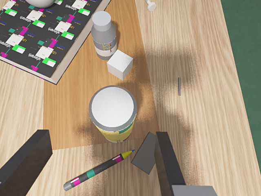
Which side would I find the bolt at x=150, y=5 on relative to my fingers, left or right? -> Right.
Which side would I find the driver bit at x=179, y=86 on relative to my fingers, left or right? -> Right.
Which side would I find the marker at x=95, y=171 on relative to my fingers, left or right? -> Left.
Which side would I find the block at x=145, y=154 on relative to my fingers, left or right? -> Right.
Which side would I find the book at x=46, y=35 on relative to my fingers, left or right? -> Left.
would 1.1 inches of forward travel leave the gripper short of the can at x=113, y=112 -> Yes.
